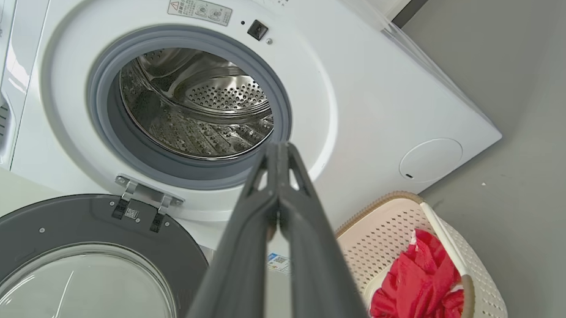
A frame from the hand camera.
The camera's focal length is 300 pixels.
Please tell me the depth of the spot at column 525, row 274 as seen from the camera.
Approximately 46.5 centimetres.
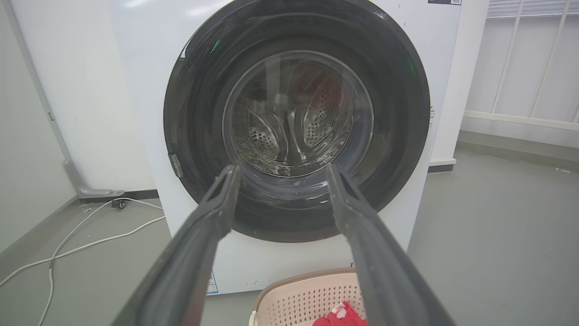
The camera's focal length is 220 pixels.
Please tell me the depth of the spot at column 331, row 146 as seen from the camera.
Approximately 52.7 centimetres.
